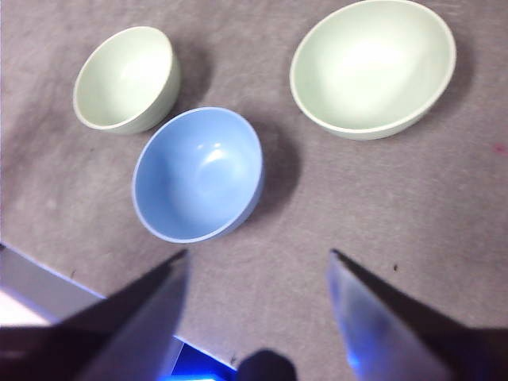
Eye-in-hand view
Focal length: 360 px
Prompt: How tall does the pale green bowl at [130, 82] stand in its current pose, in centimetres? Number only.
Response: 5

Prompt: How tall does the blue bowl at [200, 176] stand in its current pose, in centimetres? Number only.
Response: 5

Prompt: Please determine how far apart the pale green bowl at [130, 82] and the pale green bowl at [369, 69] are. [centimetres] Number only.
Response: 30

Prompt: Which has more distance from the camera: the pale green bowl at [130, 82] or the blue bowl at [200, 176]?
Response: pale green bowl

